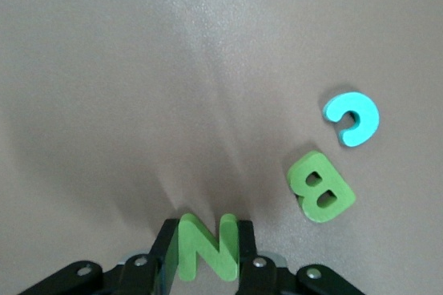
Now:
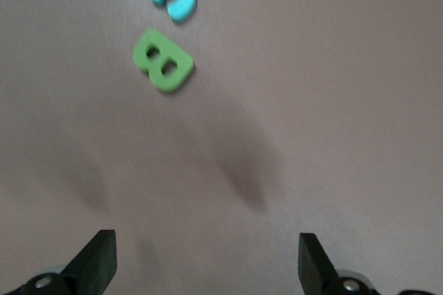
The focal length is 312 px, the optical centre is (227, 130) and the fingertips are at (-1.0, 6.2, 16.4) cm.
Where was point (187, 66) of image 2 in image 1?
[347, 204]
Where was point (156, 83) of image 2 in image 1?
[308, 214]
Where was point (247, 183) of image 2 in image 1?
out of view
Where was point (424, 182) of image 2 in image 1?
out of view
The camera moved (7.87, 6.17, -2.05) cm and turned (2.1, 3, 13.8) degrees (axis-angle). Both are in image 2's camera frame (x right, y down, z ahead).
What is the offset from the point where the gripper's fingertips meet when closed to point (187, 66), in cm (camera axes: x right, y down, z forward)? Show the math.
Same point in image 1: (347, 204)
Lens distortion: small
Without the rotation = (347, 204) rotated by (-2.1, -3, -13.8) degrees = (345, 186)
Disparity in x = 345 - 187 = 158 px
Pixels from centre = 345 - 227 = 118 px
Depth = (focal length * move right - pixels from centre * move ahead) / disparity = (312 * 7.87 - 118 * (-2.05)) / 158 = (2455.44 - (-241.9)) / 158 = 2697.34 / 158 = 17.1 cm
Right of the camera = (x - centre x) * depth / focal length = (187 - 227) * 17.1 / 312 = -2.2 cm
Down from the camera = (y - centre y) * depth / focal length = (66 - 130) * 17.1 / 312 = -3.5 cm
Offset = (right, down, depth) - fingertips = (-2.2, -3.5, 17.1) - (-1.0, 6.2, 16.4) = (-1.2, -9.7, 0.7) cm
Is that point where the fingertips would close? no
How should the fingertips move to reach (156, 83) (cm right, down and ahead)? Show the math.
Same point in image 1: (308, 214)
Lens distortion: small
Without the rotation = (308, 214) rotated by (-2.1, -3, -13.8) degrees = (310, 205)
Disparity in x = 310 - 156 = 154 px
Pixels from centre = 310 - 227 = 83 px
Depth = (focal length * move right - pixels from centre * move ahead) / disparity = (312 * 7.87 - 83 * (-2.05)) / 154 = (2455.44 - (-170.15)) / 154 = 2625.59 / 154 = 17.0 cm
Right of the camera = (x - centre x) * depth / focal length = (156 - 227) * 17.0 / 312 = -3.9 cm
Down from the camera = (y - centre y) * depth / focal length = (83 - 130) * 17.0 / 312 = -2.6 cm
Offset = (right, down, depth) - fingertips = (-3.9, -2.6, 17.0) - (-1.0, 6.2, 16.4) = (-2.9, -8.8, 0.6) cm
Is that point where the fingertips would close? no
